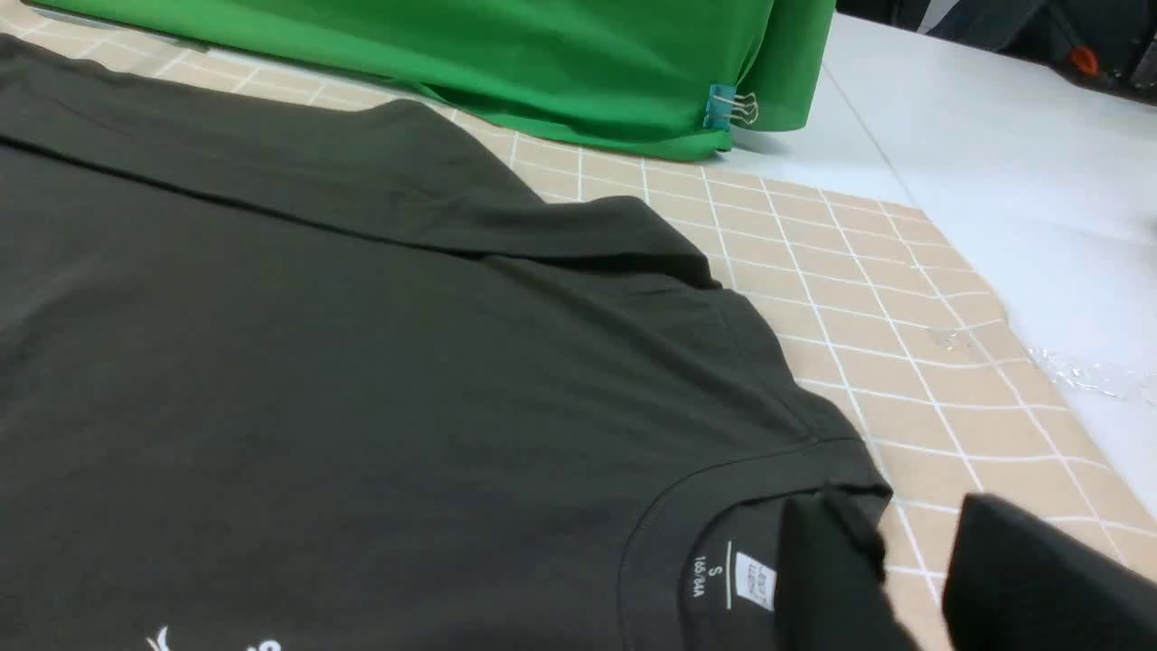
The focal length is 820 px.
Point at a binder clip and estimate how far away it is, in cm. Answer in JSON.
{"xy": [733, 107], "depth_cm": 67.2}
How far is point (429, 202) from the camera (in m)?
0.491
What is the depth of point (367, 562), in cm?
27.6
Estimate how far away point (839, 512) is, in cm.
10.2
